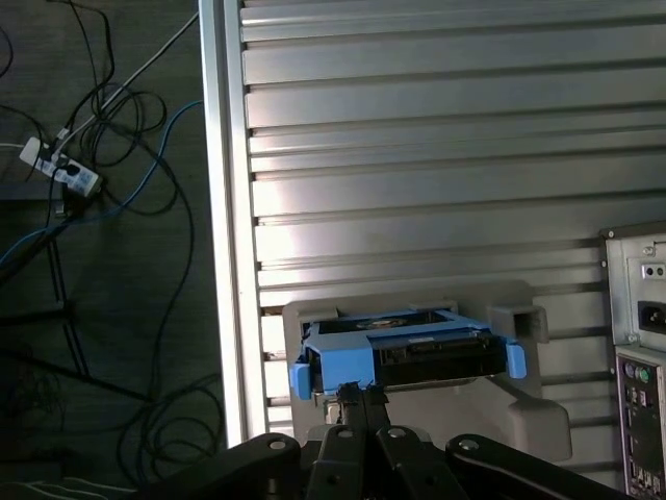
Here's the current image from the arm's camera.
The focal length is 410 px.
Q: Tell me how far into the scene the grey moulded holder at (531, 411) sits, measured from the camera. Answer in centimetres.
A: 21.8 cm or so.
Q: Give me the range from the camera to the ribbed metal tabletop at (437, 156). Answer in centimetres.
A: Somewhere near 36.6 cm.
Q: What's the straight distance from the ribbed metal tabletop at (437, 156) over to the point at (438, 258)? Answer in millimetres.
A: That's roughly 91 mm.
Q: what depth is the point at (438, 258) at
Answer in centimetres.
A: Estimated at 36.3 cm.
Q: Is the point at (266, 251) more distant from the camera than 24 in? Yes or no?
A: No.
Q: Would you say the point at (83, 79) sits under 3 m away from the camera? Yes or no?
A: Yes.
